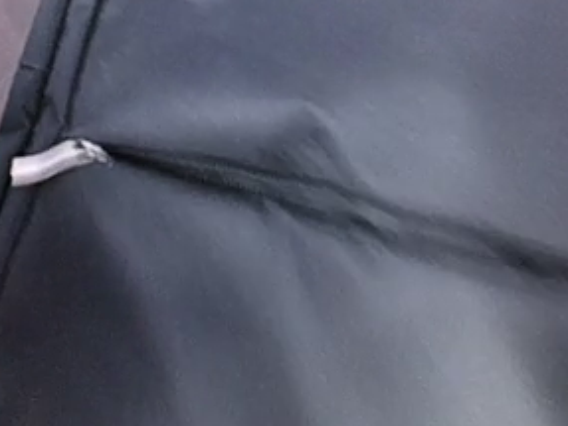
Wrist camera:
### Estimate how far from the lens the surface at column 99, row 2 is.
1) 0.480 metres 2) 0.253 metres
2

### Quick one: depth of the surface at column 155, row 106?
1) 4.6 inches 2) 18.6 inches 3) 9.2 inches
3

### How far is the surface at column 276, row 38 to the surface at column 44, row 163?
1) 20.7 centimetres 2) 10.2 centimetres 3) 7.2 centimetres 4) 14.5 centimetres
2

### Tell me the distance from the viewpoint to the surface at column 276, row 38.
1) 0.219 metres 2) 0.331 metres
1

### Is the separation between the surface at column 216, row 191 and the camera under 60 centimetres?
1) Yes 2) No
1

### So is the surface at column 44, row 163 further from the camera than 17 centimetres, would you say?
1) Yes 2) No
1

